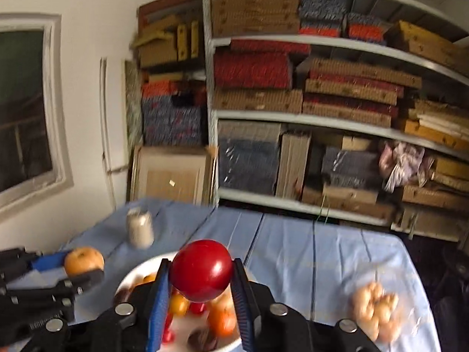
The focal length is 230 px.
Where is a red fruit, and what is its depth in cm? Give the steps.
Location: (202, 267)
Opposite edges: (180, 292), (224, 247)
Apparent size = √((224 - 180)² + (292 - 247)²) = 63 px
Physical size ≈ 3.0 cm
Distance from the camera = focal length · physical size / apparent size = 230 · 3.0 / 63 = 11.0 cm
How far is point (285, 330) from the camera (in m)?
0.063
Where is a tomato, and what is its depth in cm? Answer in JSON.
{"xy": [221, 320], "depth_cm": 31.6}
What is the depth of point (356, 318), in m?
0.312
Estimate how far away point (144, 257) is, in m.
0.542
